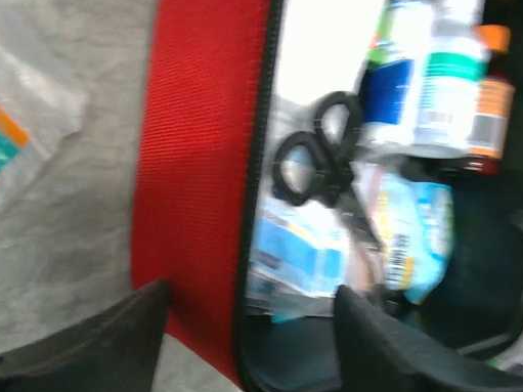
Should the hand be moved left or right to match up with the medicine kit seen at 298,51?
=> Confirmed: right.
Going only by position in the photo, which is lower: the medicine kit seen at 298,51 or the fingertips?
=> The fingertips are lower in the photo.
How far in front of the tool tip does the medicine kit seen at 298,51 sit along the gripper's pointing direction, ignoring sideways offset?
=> That'd be 10.0 cm.
